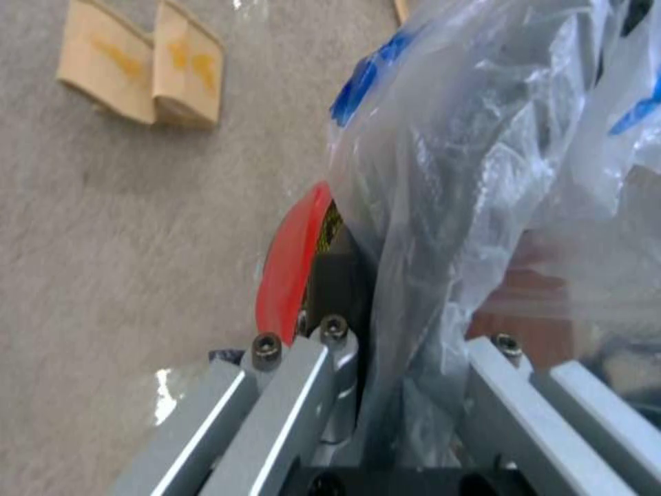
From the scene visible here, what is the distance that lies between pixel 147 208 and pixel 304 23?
10.38 inches

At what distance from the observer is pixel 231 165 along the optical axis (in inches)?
15.87

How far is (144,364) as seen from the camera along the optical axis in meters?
0.360

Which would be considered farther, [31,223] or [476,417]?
[31,223]

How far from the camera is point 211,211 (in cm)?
39.2

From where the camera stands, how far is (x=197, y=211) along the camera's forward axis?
1.275 ft

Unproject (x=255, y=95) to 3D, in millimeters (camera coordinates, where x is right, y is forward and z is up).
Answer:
(-92, 418, 140)

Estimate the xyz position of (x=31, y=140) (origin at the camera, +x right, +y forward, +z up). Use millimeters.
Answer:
(-316, 352, 83)

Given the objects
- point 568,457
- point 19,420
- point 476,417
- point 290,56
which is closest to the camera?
point 568,457

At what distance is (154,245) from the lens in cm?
37.4

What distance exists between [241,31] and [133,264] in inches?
9.71

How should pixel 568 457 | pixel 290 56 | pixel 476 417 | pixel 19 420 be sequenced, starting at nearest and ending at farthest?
pixel 568 457
pixel 476 417
pixel 19 420
pixel 290 56

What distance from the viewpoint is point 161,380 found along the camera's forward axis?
14.29 inches

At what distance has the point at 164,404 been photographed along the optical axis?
1.185 ft

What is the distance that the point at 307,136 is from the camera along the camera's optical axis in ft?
1.414

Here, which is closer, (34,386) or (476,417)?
(476,417)

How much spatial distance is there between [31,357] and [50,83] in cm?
21.9

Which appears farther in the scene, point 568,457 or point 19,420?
point 19,420

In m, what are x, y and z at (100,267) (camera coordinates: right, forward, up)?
(-0.247, 0.358, -0.018)

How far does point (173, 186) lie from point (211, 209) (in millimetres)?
47

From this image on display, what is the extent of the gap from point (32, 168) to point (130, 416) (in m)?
0.221

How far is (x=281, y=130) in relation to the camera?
0.422 metres

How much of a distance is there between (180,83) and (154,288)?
0.167m
